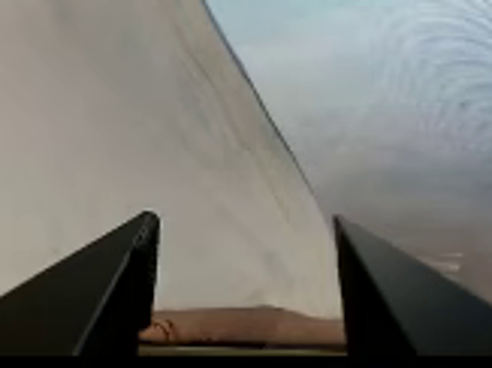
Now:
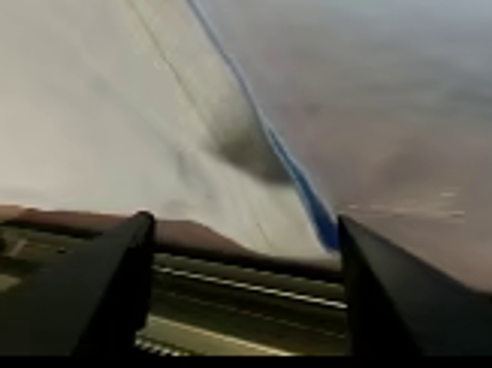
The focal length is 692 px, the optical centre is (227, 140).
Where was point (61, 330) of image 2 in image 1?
on the gripper
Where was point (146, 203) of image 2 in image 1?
[229, 299]
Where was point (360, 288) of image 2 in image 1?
on the gripper
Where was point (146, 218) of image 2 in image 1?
on the gripper
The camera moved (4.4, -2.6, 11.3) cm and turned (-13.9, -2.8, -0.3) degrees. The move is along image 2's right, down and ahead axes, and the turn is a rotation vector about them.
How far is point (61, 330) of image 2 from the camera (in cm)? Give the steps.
Match in image 1: it moves with the camera, so can't triangulate
Depth ≈ 10.9 cm
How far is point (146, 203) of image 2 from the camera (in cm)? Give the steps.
Match in image 1: (229, 299)
Lens distortion: small
With the camera's turn undone = (229, 299) rotated by (13.9, 2.8, 0.3) degrees = (262, 129)
Shift in x = 262 − 146 = 116 px
Pixels from centre = 262 − 227 = 35 px
Depth = (focal length × move right − pixels from centre × move ahead) / shift = (692 × 4.4 − 35 × 11.3) / 116 = (3044.8 − 395.5) / 116 = 2649.3 / 116 = 22.8 cm
